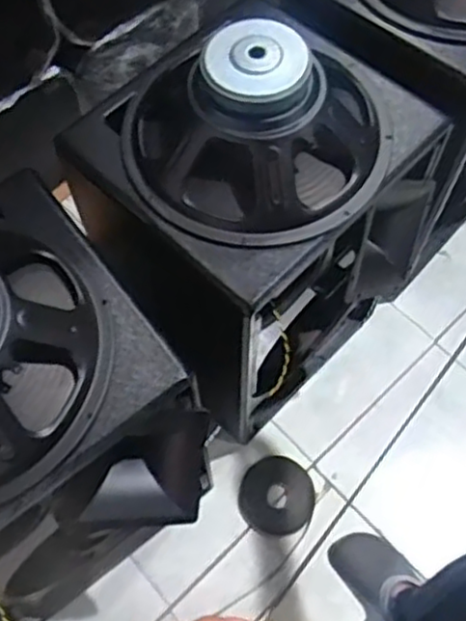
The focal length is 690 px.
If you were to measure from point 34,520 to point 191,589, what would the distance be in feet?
1.799

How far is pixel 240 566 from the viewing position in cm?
136.5

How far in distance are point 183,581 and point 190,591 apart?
2.2 centimetres

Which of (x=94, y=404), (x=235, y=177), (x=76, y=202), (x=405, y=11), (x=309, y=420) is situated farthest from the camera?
(x=309, y=420)

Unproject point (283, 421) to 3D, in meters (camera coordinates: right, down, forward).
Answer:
(0.104, 0.233, 1.481)

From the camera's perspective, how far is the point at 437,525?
1.437 meters

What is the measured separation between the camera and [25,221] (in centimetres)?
87.3

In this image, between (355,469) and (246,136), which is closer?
(246,136)

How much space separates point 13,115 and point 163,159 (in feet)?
2.180

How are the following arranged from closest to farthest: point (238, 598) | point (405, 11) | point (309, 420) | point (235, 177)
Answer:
point (235, 177)
point (405, 11)
point (238, 598)
point (309, 420)

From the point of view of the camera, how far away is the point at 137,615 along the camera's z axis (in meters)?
1.336

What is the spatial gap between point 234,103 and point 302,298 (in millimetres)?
401

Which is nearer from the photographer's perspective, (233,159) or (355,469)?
(233,159)

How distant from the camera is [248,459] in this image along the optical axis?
1441mm

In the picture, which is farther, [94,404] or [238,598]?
[238,598]

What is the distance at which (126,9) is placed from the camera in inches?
56.06

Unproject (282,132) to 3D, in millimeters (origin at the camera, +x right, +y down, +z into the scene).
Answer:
(61, -219, 836)

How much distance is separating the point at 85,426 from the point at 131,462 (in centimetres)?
19.4

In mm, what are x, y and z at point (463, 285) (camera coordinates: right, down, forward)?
(522, -58, 1593)

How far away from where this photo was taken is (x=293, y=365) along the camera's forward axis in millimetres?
1465

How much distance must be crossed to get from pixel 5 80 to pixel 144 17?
0.351 meters

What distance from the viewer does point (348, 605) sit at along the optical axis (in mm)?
1346

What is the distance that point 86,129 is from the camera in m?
0.937
